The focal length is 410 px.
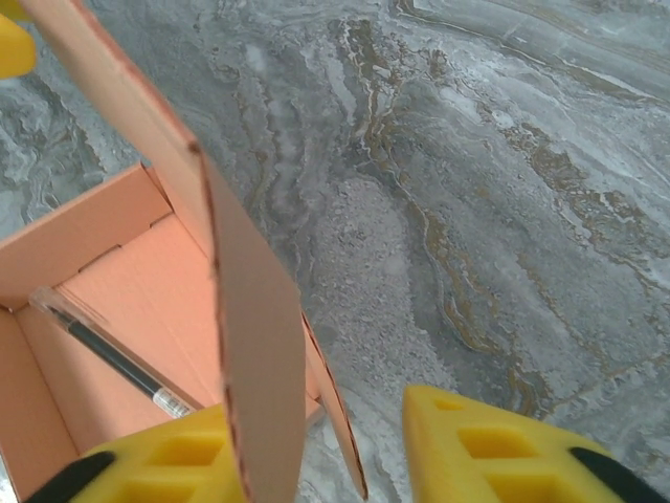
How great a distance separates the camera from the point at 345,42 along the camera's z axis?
318 millimetres

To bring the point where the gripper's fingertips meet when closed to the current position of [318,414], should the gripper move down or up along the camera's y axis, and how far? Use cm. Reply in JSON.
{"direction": "down", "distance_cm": 4.1}

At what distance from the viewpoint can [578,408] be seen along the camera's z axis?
0.629 feet

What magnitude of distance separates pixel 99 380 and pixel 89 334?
0.082 ft

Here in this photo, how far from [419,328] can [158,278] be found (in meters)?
0.14

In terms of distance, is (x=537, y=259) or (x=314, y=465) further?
(x=537, y=259)

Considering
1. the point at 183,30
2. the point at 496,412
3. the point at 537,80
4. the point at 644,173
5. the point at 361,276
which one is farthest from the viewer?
the point at 183,30

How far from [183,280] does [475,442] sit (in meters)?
0.19

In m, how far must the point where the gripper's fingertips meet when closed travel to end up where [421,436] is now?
0.02

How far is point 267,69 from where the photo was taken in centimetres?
30.5

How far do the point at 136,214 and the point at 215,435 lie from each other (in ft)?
0.62

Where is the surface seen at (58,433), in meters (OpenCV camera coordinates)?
(-0.127, 0.083, 0.184)

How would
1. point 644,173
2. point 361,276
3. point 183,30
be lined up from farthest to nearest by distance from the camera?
point 183,30, point 644,173, point 361,276

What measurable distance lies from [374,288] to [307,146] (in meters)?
0.11

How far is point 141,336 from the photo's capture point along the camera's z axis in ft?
0.69

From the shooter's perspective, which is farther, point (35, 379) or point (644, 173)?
point (644, 173)

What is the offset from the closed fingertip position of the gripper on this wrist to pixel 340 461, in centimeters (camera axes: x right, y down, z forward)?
(0.1, 5.9, 9.1)

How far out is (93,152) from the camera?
27.1 cm

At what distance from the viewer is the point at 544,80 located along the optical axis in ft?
0.96

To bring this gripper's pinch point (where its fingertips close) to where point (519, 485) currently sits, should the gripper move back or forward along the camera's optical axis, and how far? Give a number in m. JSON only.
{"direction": "back", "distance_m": 0.035}

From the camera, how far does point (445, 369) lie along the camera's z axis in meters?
0.20

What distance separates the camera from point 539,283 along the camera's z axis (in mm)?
222

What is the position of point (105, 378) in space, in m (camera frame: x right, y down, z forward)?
(-0.115, 0.063, 0.202)

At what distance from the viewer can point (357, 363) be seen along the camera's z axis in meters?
0.20

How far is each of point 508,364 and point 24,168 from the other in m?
0.32

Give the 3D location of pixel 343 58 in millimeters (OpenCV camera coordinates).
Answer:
(6, -147, 310)

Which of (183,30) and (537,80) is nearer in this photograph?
(537,80)
